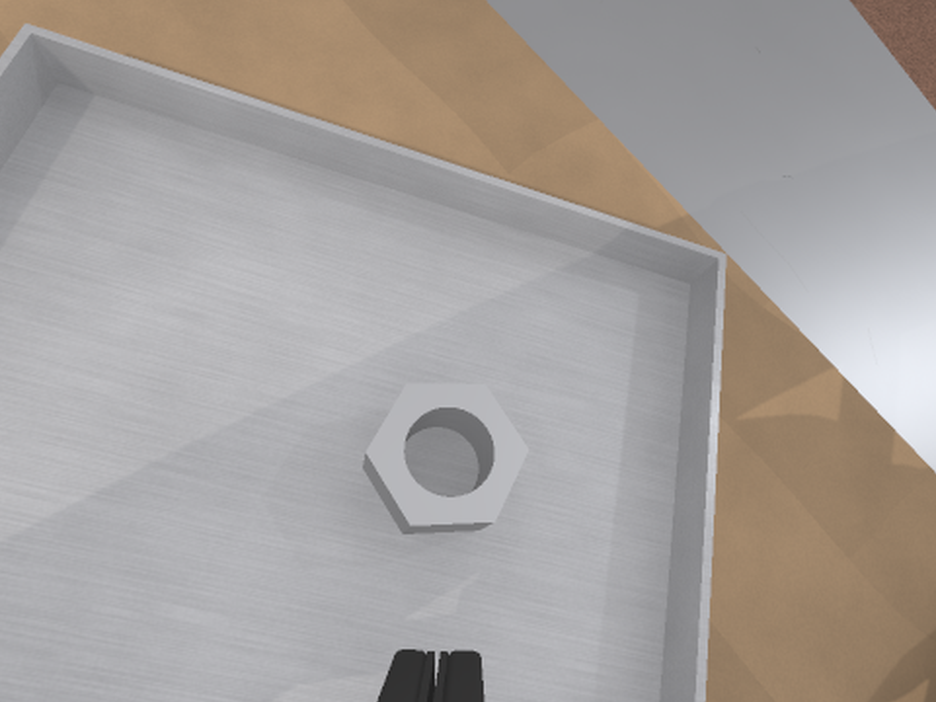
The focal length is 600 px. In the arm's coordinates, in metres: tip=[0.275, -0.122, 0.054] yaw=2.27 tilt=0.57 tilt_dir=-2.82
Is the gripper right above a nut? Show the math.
Nut: at (474, 428)
Going straight down, the gripper lands at: (426, 682)
Offset right in the picture ≈ 0.007 m
Offset up in the picture ≈ 0.057 m
Picture right, in the arm's axes = (cos(yaw), sin(yaw)) = (cos(2.27), sin(2.27)) = (-0.644, 0.765)
Picture up, in the arm's axes = (-sin(yaw), cos(yaw)) = (-0.765, -0.644)
Move = offset right × picture right + offset up × picture up = 0.007 × (-0.644, 0.765) + 0.057 × (-0.765, -0.644) = (-0.048, -0.031) m
Target = tip + move = (0.275, -0.122) + (-0.048, -0.031) = (0.227, -0.153) m
Distance to move = √((-0.048)² + (-0.031)²) = 0.057 m
Lined up (within 0.02 m)? 0.057 ≥ 0.02, so no
